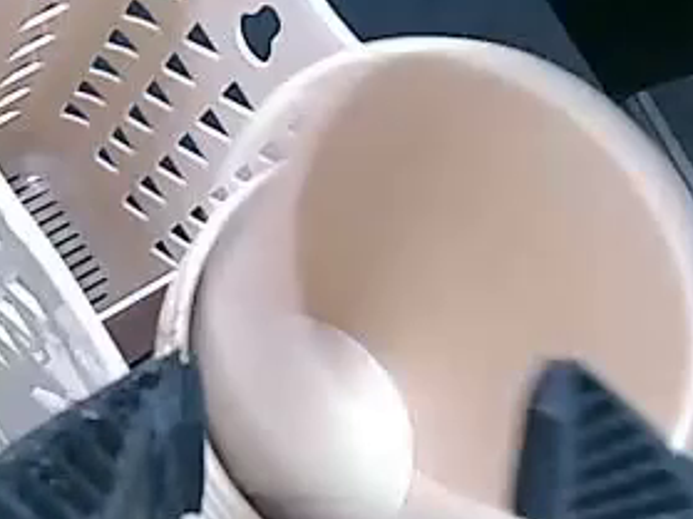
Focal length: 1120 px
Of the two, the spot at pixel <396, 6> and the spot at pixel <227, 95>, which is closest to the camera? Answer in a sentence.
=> I'd say the spot at pixel <227, 95>.
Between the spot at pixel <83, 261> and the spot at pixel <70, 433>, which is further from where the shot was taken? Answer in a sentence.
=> The more distant is the spot at pixel <83, 261>.
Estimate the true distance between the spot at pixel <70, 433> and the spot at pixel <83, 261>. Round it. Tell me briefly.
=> ~22 centimeters
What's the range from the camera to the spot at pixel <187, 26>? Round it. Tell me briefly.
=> Roughly 26 centimeters.
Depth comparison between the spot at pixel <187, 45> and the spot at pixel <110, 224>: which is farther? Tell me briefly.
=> The spot at pixel <110, 224>, I'd say.
